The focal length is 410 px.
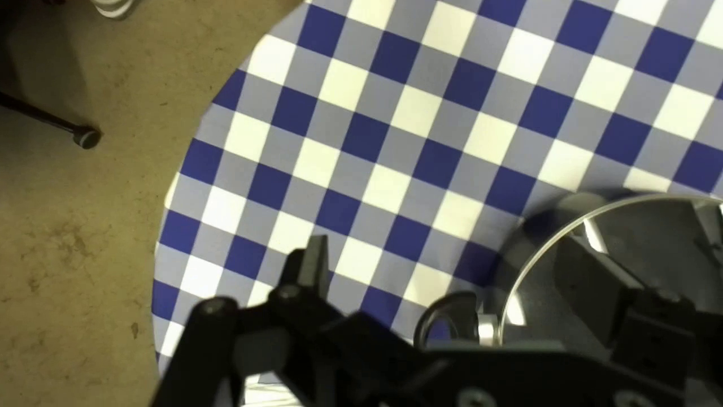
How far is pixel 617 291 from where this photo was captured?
12.5cm

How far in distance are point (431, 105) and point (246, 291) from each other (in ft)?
0.967

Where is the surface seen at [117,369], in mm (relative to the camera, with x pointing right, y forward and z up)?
(-828, 1409, -560)

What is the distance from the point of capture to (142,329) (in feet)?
4.522

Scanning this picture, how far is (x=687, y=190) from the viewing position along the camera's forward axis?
1.369 ft

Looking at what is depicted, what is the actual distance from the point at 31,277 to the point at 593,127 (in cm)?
168.9

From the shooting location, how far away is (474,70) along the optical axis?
0.422 m

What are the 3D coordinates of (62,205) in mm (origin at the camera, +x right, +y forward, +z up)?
(-970, 1346, -3)

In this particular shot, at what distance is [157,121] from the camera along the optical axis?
4.191 ft

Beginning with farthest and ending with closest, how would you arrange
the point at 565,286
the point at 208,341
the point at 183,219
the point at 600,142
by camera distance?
the point at 183,219 > the point at 600,142 > the point at 565,286 > the point at 208,341

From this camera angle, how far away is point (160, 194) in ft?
4.285

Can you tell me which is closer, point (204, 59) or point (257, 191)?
point (257, 191)

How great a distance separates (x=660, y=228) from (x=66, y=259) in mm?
1599

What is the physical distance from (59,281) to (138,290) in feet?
0.907

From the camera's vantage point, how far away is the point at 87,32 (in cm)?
126.5

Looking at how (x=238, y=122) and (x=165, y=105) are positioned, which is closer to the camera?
(x=238, y=122)

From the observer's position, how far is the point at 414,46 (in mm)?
425

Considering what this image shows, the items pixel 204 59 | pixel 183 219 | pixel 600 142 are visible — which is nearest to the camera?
pixel 600 142

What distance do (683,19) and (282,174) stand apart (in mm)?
424

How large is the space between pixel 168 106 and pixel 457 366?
1.369 m

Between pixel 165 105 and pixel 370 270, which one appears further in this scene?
pixel 165 105

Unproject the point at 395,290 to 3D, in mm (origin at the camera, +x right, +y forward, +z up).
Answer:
(38, 464, -96)

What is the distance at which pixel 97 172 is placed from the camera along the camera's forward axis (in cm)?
131.9
